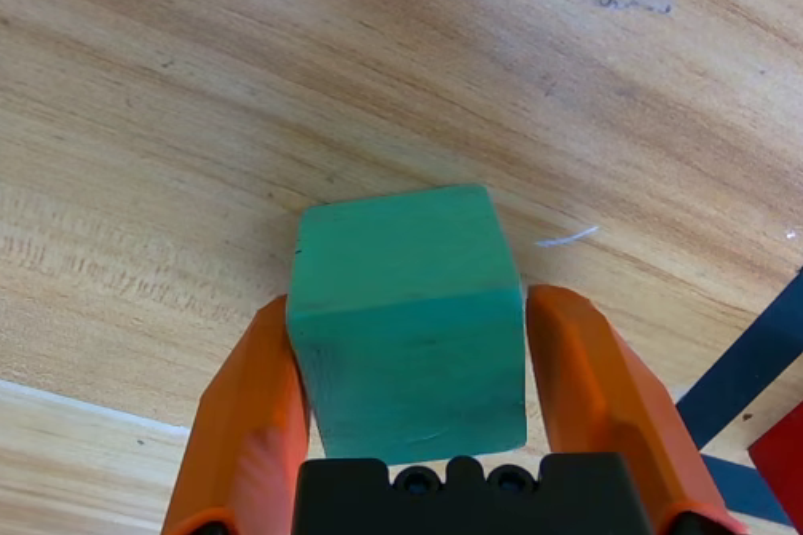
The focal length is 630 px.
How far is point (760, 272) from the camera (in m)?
0.15
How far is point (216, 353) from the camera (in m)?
0.16
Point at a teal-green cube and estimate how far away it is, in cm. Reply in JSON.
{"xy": [404, 317], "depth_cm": 10.7}
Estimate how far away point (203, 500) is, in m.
0.09
